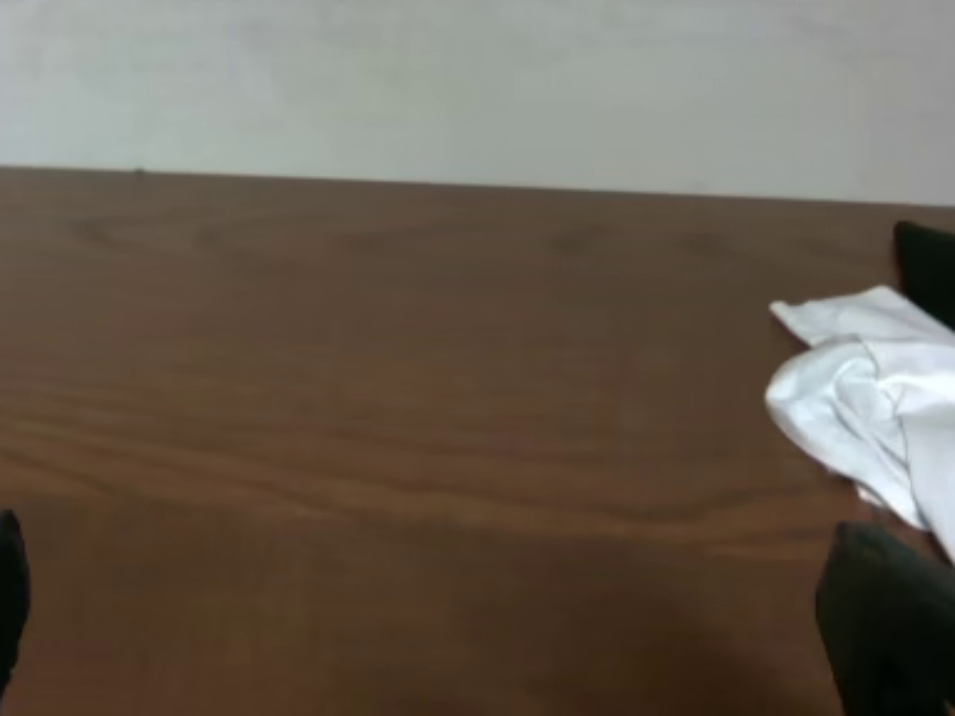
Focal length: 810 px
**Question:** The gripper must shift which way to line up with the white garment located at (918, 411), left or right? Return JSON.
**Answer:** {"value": "right"}

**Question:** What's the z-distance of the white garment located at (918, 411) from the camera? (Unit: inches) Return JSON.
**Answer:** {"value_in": 14.0}

